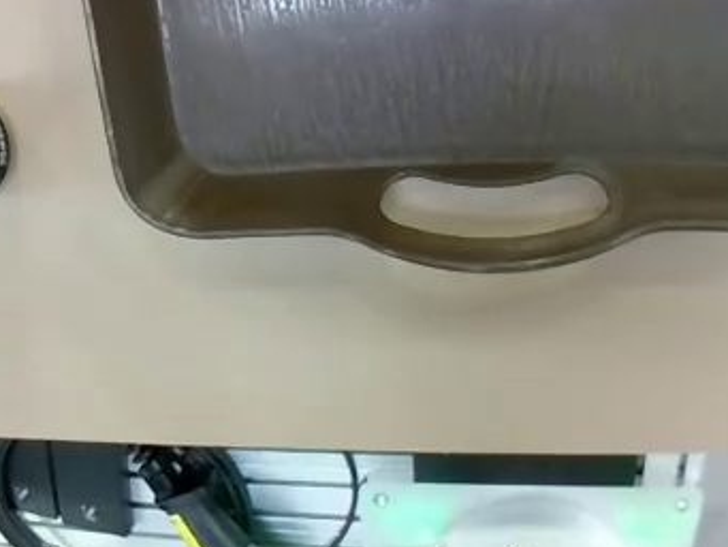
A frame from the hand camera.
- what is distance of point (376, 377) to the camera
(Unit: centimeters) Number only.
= 34.4
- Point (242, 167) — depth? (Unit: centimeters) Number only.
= 31.3
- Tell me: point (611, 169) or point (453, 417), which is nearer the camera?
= point (611, 169)
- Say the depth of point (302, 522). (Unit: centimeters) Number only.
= 55.9
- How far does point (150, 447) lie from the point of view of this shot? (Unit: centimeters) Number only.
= 51.7
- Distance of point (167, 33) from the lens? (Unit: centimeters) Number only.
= 29.6
